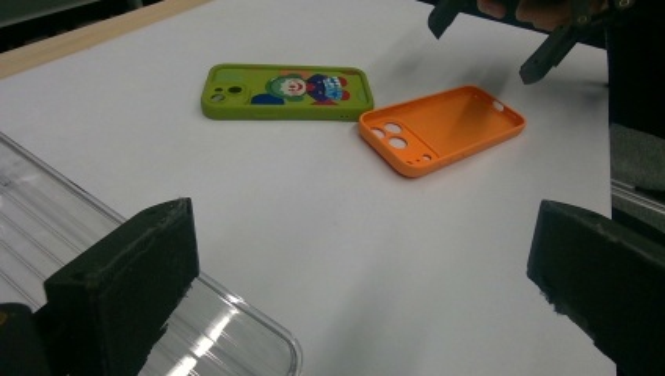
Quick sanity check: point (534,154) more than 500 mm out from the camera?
No.
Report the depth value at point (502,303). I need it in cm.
20.1 cm.
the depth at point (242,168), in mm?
254 mm.
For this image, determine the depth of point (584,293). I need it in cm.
7.0 cm.
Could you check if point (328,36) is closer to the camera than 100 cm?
Yes.
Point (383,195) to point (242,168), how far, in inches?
4.2 in.
